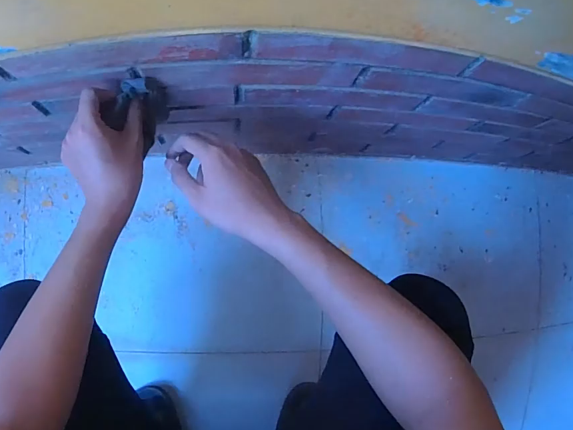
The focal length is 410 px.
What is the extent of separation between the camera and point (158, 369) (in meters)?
0.721

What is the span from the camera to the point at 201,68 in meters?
0.419

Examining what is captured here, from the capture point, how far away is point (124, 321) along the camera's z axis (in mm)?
725

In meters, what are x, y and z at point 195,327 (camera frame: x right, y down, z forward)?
(-0.163, 0.208, 0.727)

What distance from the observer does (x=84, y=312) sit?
0.347 metres

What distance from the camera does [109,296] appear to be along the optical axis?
731 millimetres

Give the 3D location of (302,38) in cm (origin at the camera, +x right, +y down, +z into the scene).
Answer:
(2.5, -16.3, 36.2)

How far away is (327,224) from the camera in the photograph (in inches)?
31.64

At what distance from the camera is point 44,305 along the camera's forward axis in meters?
0.317

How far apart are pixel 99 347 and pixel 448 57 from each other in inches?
20.64

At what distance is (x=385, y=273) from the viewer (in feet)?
2.635

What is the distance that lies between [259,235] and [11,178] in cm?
62.7

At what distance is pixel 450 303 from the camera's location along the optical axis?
466 millimetres

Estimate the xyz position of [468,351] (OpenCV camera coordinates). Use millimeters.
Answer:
(243, 158, 467)
